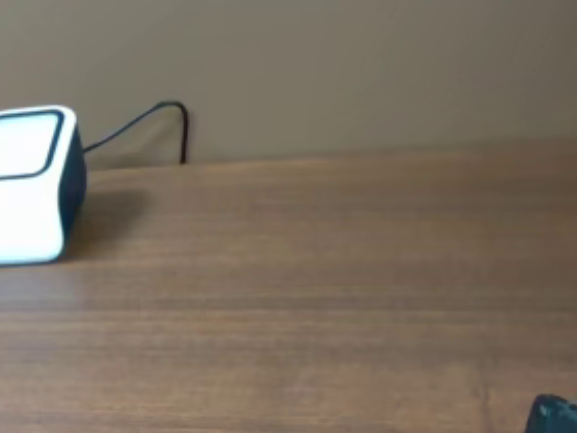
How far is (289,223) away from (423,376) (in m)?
0.186

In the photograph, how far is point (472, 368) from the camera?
0.373 meters

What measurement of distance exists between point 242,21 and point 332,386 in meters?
0.339

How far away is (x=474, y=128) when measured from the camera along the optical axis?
623 mm

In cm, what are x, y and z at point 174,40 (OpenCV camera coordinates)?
(-10.3, -15.8, 58.5)

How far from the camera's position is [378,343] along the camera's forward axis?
0.395 m

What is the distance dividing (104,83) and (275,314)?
0.308m

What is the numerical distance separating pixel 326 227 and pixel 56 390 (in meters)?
0.231

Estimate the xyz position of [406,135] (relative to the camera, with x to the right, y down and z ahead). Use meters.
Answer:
(0.106, -0.075, 0.627)

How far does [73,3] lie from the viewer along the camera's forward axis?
0.569 m

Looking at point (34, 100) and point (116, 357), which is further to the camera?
point (34, 100)

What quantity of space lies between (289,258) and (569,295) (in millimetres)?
175

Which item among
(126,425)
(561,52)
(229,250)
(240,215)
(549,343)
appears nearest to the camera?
(126,425)

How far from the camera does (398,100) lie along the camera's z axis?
2.001 ft

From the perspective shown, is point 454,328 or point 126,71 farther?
point 126,71

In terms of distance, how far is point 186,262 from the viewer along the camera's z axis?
0.485 m

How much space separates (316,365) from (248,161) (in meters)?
0.290

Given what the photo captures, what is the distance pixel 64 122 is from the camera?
20.69 inches

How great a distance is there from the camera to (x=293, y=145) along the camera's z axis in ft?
2.080

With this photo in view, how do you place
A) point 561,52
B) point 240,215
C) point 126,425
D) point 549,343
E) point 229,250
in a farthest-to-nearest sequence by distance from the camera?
point 561,52
point 240,215
point 229,250
point 549,343
point 126,425

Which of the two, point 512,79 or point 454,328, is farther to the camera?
point 512,79

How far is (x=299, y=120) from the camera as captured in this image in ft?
2.040

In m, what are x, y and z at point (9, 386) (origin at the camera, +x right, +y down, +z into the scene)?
(-0.164, 0.100, 0.379)
